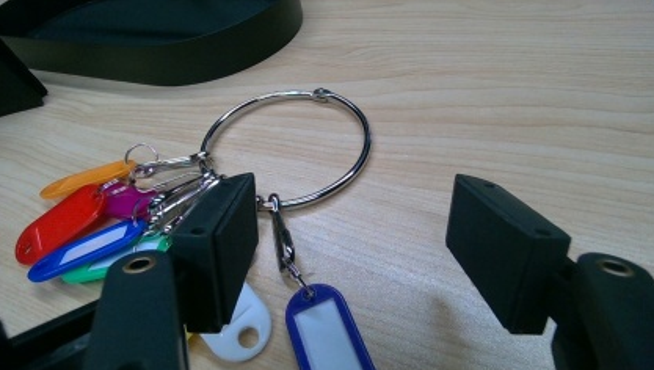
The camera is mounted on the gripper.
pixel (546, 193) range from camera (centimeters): 13.7
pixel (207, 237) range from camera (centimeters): 6.6
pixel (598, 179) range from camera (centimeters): 13.8
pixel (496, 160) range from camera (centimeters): 15.2
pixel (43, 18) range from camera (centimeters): 34.5
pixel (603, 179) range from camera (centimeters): 13.8
